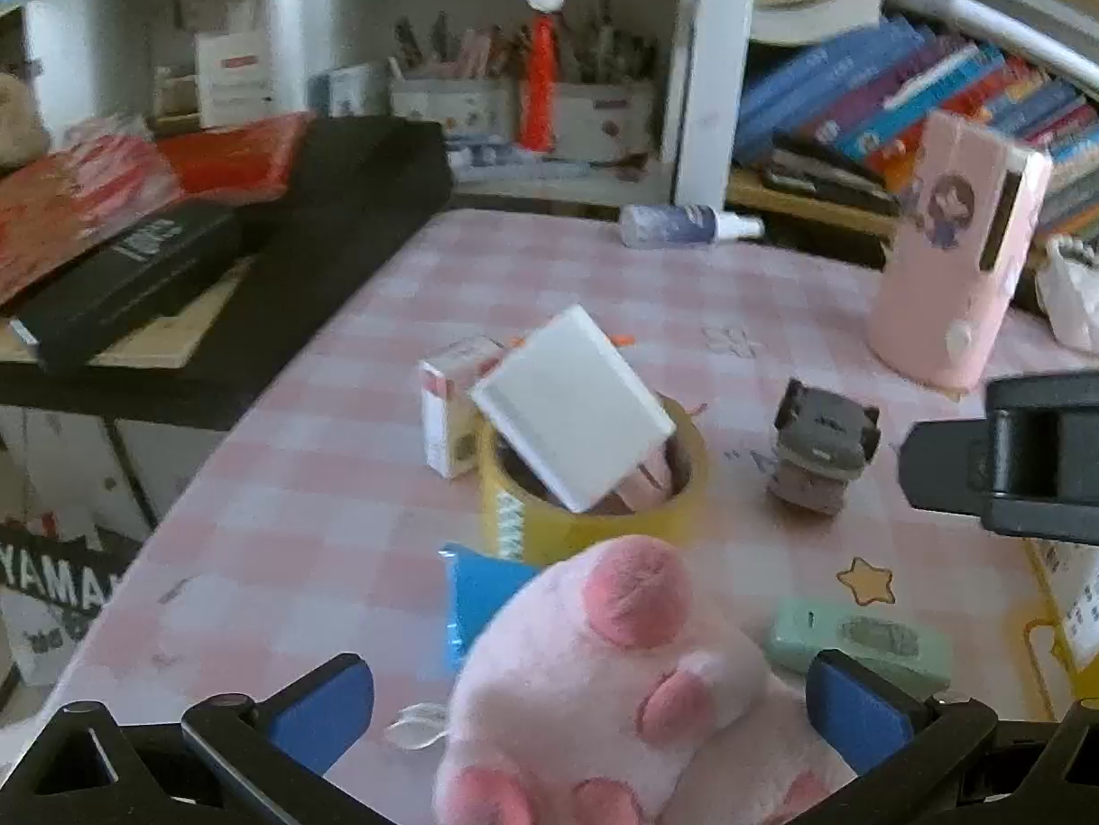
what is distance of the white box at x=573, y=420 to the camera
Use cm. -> 20.3 centimeters
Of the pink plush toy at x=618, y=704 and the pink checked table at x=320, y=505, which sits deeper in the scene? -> the pink checked table
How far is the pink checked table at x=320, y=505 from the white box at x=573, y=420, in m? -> 0.128 meters
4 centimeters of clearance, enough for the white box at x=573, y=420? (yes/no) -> no
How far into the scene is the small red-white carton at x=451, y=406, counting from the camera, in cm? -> 25.9 centimeters
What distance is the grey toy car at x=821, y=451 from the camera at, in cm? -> 25.1 centimeters
